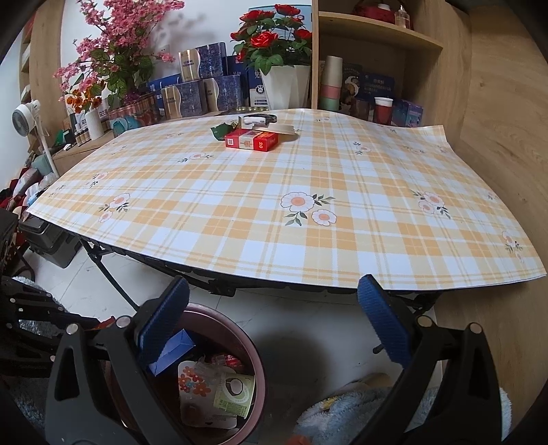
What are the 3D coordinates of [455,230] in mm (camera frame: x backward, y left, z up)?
(-200, -235, -14)

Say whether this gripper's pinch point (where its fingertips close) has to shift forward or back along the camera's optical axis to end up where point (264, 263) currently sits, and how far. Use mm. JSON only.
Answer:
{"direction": "forward", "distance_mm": 51}

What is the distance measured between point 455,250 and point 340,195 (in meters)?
0.164

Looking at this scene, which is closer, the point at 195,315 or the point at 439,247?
the point at 439,247

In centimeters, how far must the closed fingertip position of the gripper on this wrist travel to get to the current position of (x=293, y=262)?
5.3

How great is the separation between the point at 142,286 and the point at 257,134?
2.375 ft

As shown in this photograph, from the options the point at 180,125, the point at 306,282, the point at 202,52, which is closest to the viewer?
the point at 306,282

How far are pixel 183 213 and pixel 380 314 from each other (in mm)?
226

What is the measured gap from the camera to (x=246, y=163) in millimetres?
330

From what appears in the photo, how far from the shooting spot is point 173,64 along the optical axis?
833mm

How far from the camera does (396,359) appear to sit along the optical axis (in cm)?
5.8

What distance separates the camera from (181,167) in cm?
33.1

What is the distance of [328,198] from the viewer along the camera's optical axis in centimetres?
25.2

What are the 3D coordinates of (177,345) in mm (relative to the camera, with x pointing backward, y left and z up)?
(-307, 177, -232)

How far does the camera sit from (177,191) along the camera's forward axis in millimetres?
273

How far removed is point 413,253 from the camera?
180 millimetres

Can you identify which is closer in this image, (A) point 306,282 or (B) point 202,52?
(A) point 306,282

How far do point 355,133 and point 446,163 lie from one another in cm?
24.6

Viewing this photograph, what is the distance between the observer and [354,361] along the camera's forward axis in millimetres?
489

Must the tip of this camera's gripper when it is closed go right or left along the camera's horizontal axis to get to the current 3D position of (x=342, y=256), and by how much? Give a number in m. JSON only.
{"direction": "right", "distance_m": 0.061}

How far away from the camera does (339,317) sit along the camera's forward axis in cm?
60.8

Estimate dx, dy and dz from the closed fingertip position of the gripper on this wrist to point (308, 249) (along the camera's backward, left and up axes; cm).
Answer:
(-6.2, -3.0, 0.9)

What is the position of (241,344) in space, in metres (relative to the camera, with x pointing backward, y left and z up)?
(-0.265, 0.047, -0.181)

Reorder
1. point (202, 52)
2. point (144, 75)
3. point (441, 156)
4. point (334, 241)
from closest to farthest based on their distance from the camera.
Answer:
point (334, 241) < point (441, 156) < point (202, 52) < point (144, 75)

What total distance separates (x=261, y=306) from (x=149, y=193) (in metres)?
0.520

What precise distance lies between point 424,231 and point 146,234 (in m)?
0.322

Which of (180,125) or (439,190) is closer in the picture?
(439,190)
